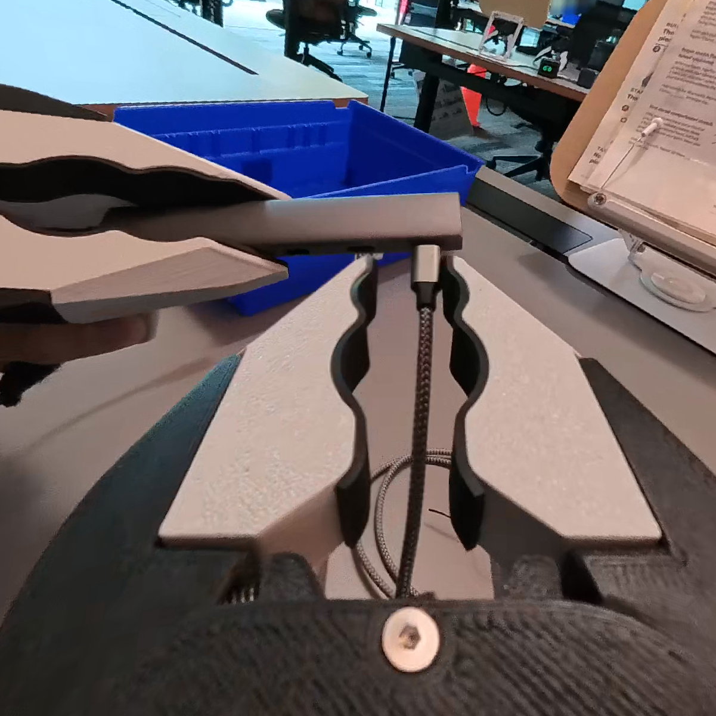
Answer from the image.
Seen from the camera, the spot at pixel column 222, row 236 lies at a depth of 159 mm.
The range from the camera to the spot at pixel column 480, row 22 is 4004 mm.
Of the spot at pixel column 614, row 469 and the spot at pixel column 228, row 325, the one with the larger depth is the spot at pixel column 228, row 325.
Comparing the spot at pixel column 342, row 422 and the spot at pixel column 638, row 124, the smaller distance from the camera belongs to the spot at pixel column 342, row 422.
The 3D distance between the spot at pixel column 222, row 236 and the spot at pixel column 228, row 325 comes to 238 mm.
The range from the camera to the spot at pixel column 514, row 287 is 491 mm.
